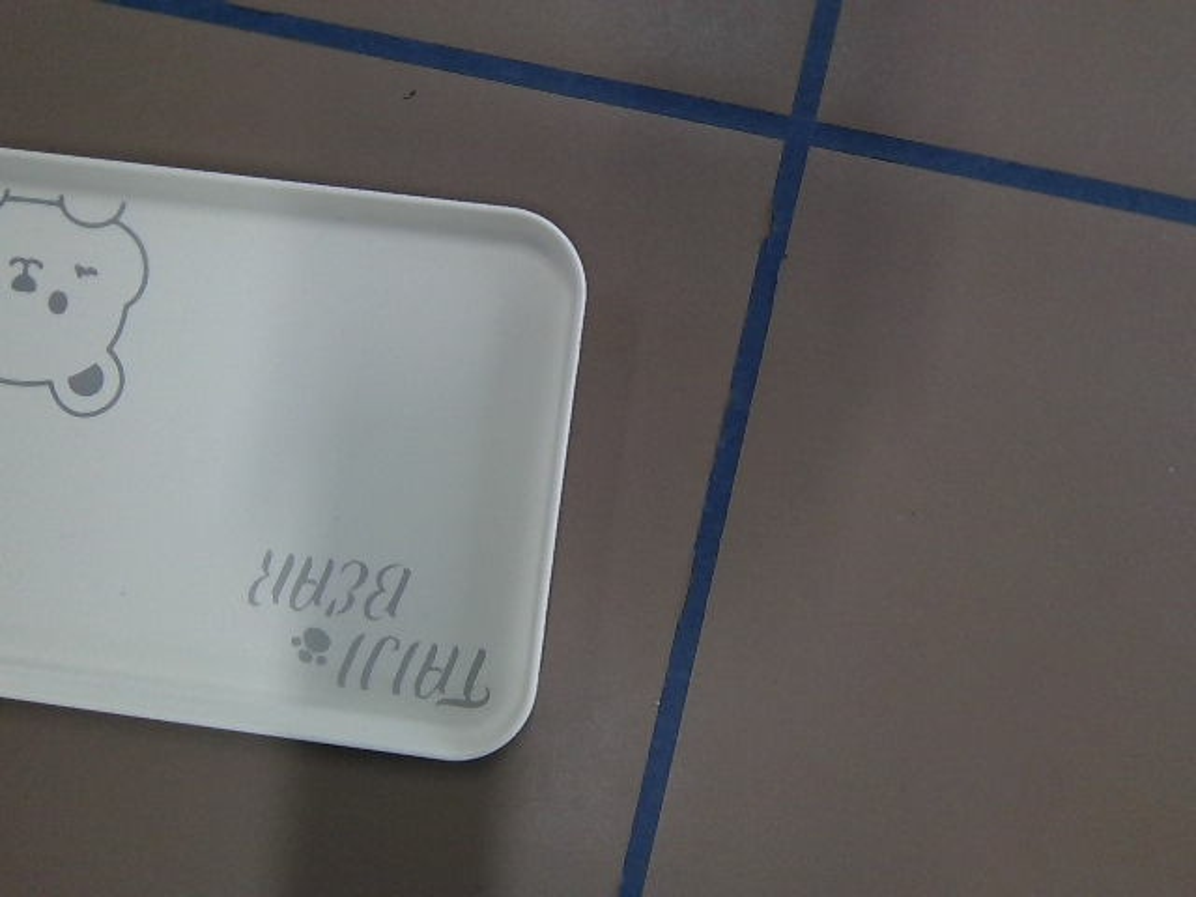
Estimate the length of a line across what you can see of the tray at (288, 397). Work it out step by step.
Actual span ≈ 22.6 cm
Opposite edges: (233, 728), (297, 184)
Apparent span = √((297 - 233)² + (728 - 184)²) = 548 px
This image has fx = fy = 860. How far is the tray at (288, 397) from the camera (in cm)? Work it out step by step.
Depth = focal length · actual span / apparent span = 860 · 22.6 / 548 = 35.5 cm
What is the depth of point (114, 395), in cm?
36.0
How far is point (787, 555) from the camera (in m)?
0.35
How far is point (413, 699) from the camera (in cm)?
35.9
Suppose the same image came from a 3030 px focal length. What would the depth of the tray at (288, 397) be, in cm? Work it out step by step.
Depth = focal length · actual span / apparent span = 3030 · 22.6 / 548 = 125.0 cm
